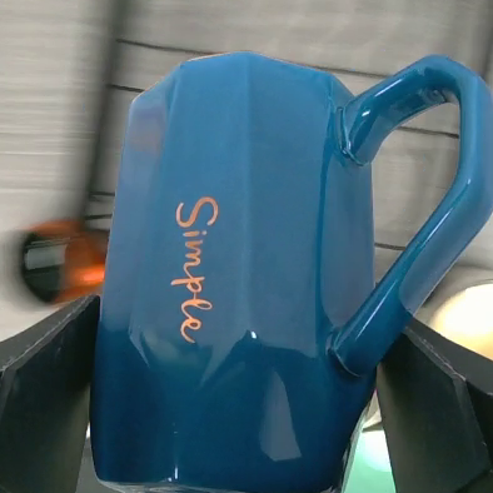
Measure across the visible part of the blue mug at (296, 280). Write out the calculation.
Physical size ≈ 7.4 cm
Edges: (106, 261), (427, 294)
Size in pixels = √((427 − 106)² + (294 − 261)²) = 323 px
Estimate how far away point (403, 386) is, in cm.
10.7
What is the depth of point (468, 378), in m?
0.08
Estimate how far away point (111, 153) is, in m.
0.44
